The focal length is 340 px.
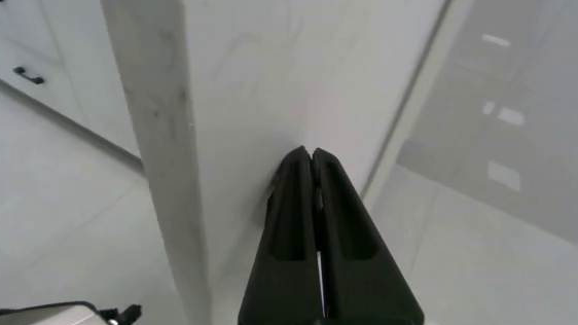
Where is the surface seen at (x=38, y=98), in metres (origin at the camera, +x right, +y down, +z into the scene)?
(-0.855, -0.220, 1.128)

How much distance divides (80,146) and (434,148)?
3.735ft

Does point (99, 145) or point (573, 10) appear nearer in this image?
point (573, 10)

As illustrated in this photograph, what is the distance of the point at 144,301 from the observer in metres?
0.73

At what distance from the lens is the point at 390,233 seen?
95.5 centimetres

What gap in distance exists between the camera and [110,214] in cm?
88.2

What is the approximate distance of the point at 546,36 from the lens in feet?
2.63

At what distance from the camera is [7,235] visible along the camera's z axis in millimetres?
817

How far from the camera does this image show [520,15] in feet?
2.63

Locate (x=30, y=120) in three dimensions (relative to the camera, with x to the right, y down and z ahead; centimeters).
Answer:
(-86.1, -13.9, 109.8)

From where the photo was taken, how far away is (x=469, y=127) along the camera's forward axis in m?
1.01

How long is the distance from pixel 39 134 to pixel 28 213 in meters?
0.32

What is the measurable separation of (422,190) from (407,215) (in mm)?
122

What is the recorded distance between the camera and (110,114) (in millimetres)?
896

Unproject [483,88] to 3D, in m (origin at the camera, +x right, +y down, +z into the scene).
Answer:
(0.541, -0.204, 0.930)

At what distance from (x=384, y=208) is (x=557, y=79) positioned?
21.72 inches

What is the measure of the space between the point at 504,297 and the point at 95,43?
1.17 m

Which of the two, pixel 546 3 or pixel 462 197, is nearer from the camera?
pixel 546 3

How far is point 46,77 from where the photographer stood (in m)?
0.99

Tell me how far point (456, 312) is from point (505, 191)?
1.578 feet

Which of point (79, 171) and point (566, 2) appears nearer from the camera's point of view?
point (566, 2)
